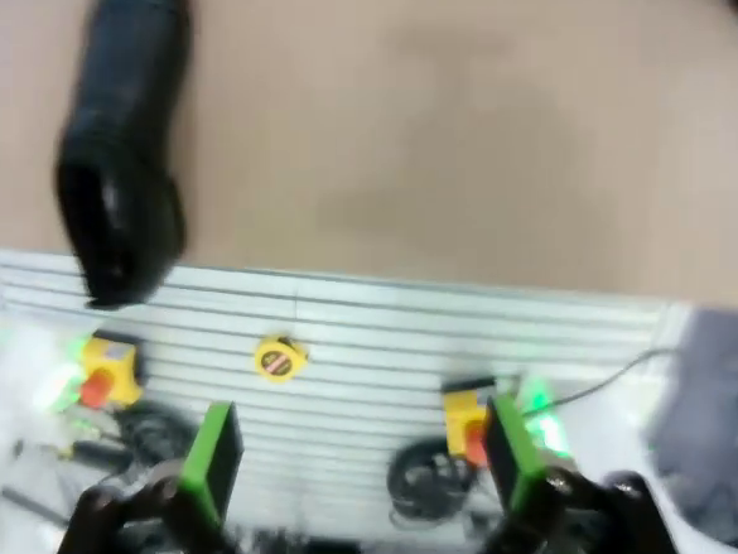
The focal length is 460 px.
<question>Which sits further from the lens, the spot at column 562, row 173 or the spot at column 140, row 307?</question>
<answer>The spot at column 140, row 307.</answer>
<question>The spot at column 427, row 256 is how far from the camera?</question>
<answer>0.356 meters.</answer>
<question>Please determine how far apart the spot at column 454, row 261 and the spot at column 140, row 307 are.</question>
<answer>0.418 meters.</answer>
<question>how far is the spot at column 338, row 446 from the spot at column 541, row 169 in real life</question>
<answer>0.496 meters.</answer>
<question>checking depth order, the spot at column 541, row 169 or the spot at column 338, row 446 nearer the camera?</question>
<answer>The spot at column 541, row 169.</answer>
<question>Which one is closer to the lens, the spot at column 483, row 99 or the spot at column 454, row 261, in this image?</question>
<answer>The spot at column 483, row 99.</answer>
